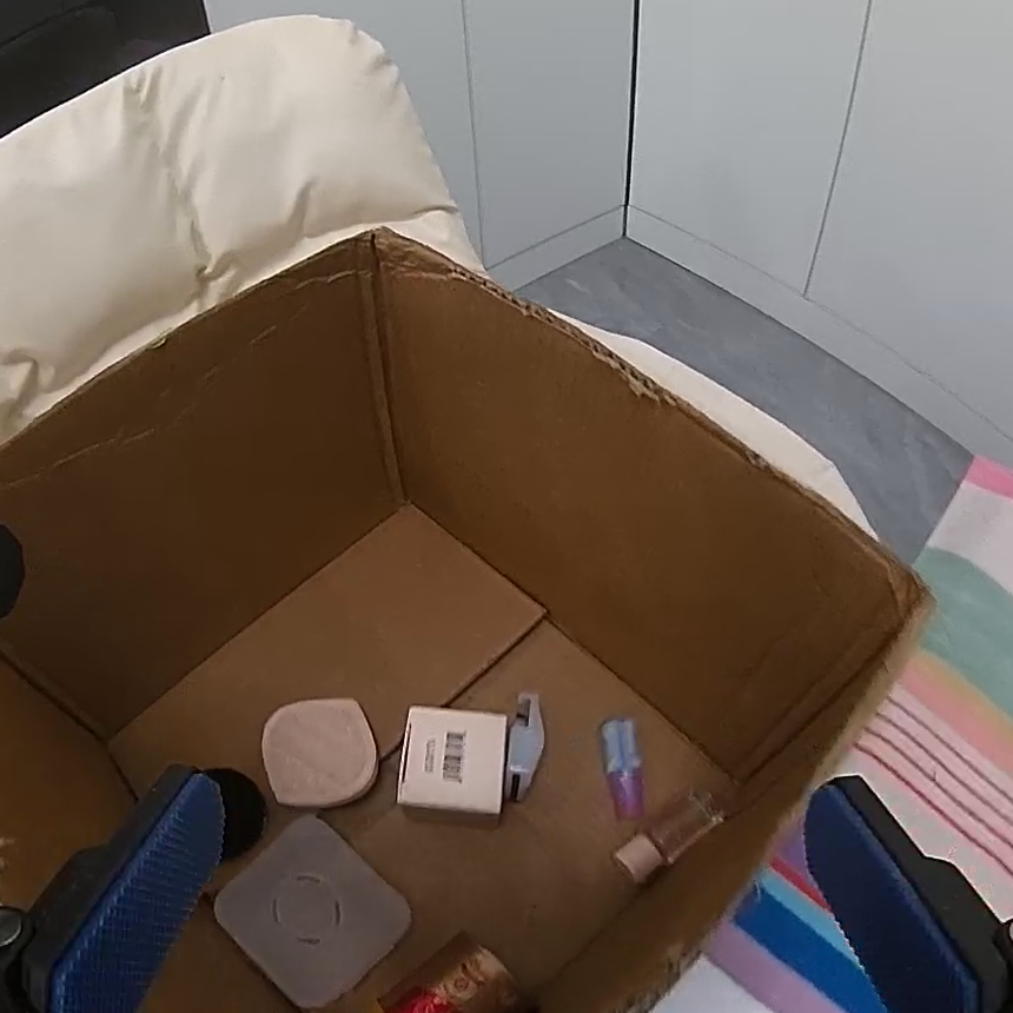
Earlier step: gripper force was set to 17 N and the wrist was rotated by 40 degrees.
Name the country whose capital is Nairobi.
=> Kenya
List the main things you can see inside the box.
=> Barcoded carton, pinkish rounded object, translucent square case, light blue plastic item, blue-and-purple tube, small clear bottle, red-and-gold item
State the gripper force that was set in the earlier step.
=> The gripper force was set to 17 N.
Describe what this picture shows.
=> A gripper with blue-padded jaws is held over an open cardboard box containing a few small items, with a cream cushioned seat and pale cabinets behind it.
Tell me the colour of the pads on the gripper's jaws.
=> The pads on the gripper's jaws are blue.
What is the Euclidean distance between the red-and-gold can located at (456, 1001) and the tiny corked bottle located at (669, 832), in centimetres?
=> 14.7
